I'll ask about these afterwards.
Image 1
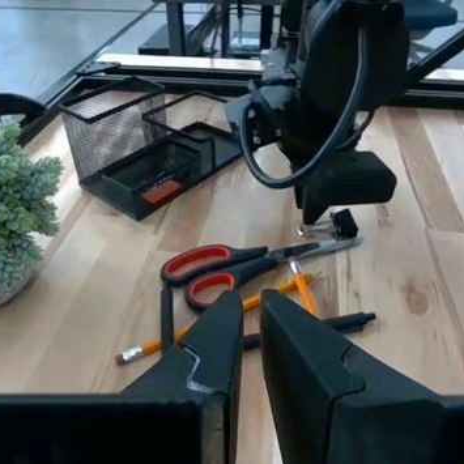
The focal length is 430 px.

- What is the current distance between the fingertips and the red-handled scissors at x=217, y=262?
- 273 millimetres
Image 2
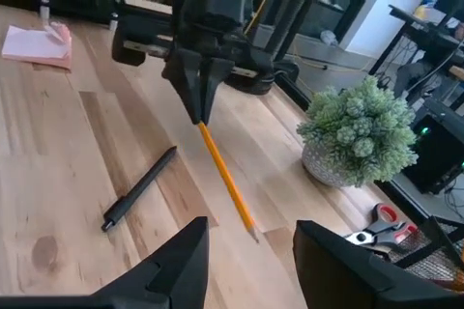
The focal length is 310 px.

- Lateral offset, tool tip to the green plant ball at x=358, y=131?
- 139 millimetres to the right
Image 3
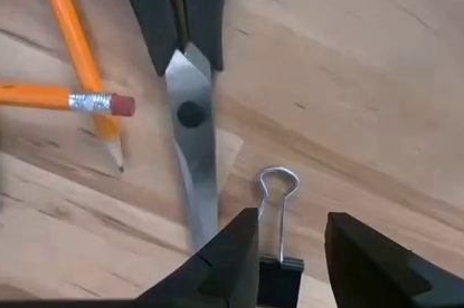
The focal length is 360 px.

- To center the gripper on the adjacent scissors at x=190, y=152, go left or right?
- left
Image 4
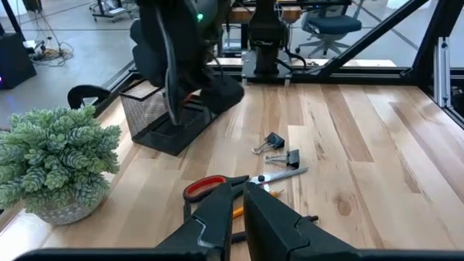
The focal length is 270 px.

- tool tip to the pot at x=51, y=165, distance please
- 266 millimetres
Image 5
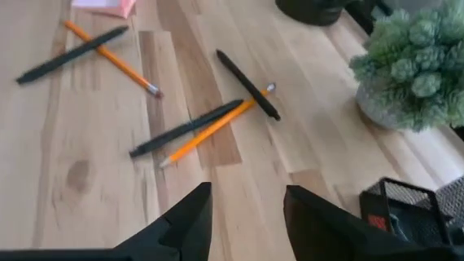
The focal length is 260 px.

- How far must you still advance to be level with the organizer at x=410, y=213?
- 123 millimetres
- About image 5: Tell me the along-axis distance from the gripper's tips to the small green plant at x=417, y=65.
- 159 millimetres
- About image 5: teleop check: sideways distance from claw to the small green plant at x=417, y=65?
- 167 millimetres to the right
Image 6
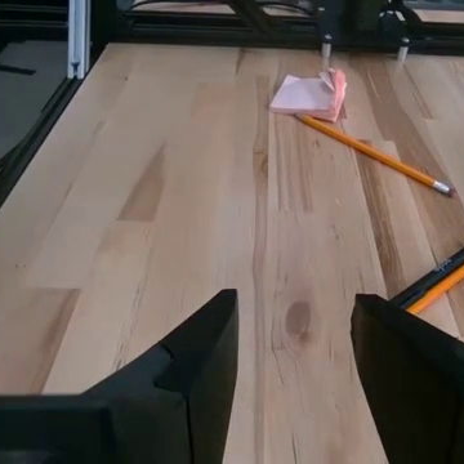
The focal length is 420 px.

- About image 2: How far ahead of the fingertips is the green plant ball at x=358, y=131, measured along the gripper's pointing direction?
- 253 millimetres
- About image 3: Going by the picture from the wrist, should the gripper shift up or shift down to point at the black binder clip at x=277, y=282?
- down
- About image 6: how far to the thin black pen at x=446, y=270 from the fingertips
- 238 millimetres
